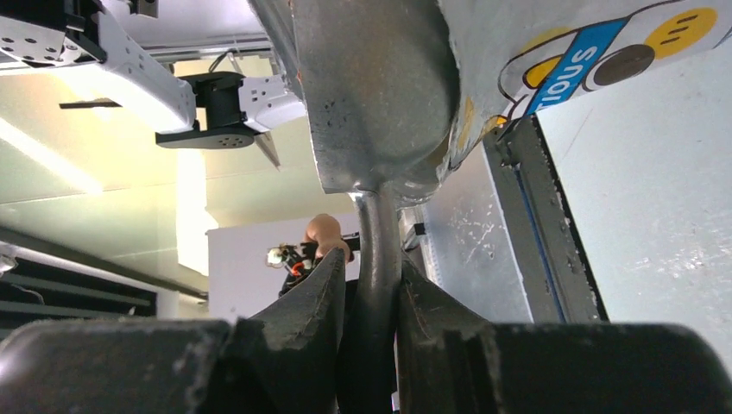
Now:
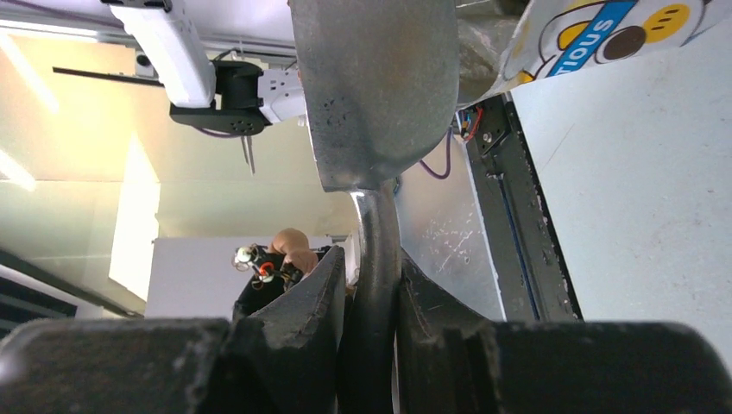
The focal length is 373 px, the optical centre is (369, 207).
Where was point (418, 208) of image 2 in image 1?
[442, 193]
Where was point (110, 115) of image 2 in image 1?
[142, 125]
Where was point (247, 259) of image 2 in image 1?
[278, 260]
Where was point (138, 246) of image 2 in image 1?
[198, 237]
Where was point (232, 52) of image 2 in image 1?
[228, 54]
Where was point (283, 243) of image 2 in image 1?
[315, 233]
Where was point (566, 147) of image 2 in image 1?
[585, 137]
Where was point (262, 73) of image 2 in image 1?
[242, 83]
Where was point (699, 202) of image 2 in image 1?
out of view
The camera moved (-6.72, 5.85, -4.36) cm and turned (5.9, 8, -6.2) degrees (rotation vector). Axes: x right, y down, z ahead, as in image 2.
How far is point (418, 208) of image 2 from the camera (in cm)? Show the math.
Match in image 1: (442, 193)
Lens distortion: small
Without the rotation = (442, 193) rotated by (-5.9, -8, 6.2) degrees = (388, 236)
Disparity in x = 388 - 418 = -30 px
Pixels from centre = 388 - 369 = 19 px
Depth = (focal length × move right - pixels from centre × move ahead) / disparity = (373 × (-6.72) - 19 × (-4.36)) / (-30) = (-2506.56 - (-82.84)) / (-30) = -2423.72 / (-30) = 80.8 cm
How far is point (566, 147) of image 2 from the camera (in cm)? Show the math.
Match in image 1: (585, 137)
Lens distortion: small
Without the rotation = (585, 137) rotated by (-5.9, -8, 6.2) degrees = (522, 199)
Disparity in y = 199 - 147 = 52 px
Pixels from centre = 199 - 207 = -8 px
Depth = (focal length × move down - pixels from centre × move ahead) / disparity = (373 × 5.85 - (-8) × (-4.36)) / 52 = (2182.05 - 34.88) / 52 = 2147.17 / 52 = 41.3 cm
